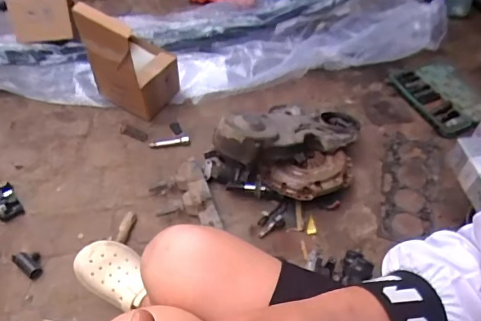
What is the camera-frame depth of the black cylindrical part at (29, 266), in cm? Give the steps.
Edges: (11, 259), (41, 259)
Real size across the view ≈ 6.2 cm
Size in pixels = 41 − 11 = 30 px
Focal length ≈ 430 px
Distance from the camera = focal length × real size ÷ size in pixels = 430 × 6.2 ÷ 30 = 88.9 cm
